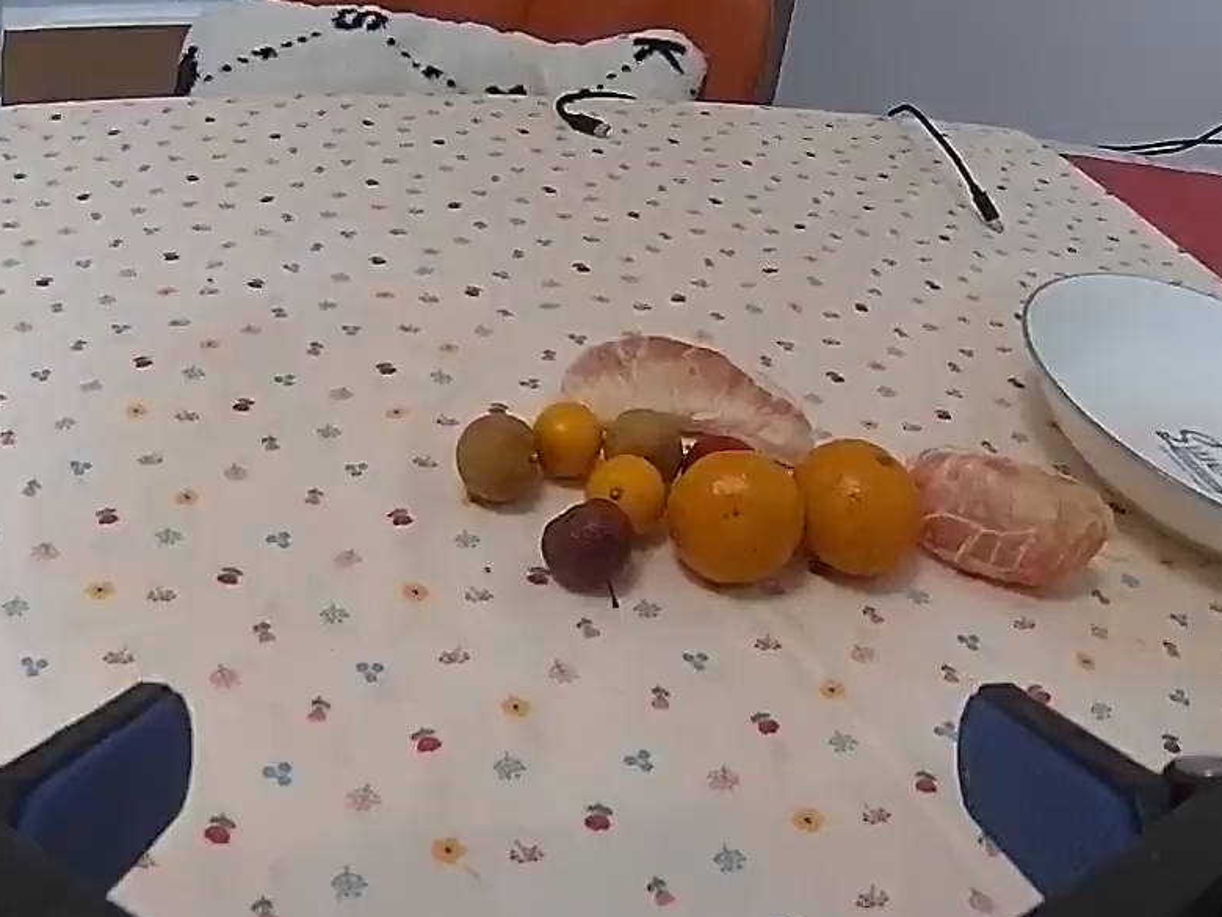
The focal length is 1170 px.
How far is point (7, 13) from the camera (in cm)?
155.9
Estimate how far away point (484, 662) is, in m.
0.300
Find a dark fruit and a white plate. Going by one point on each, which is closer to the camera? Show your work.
Dark fruit: at (589, 541), depth ≈ 32.3 cm
White plate: at (1207, 413), depth ≈ 46.6 cm
Comparison: 32.3 < 46.6
Closer to the camera: dark fruit
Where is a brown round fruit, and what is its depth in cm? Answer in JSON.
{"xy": [494, 455], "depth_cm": 34.8}
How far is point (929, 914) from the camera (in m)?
0.249
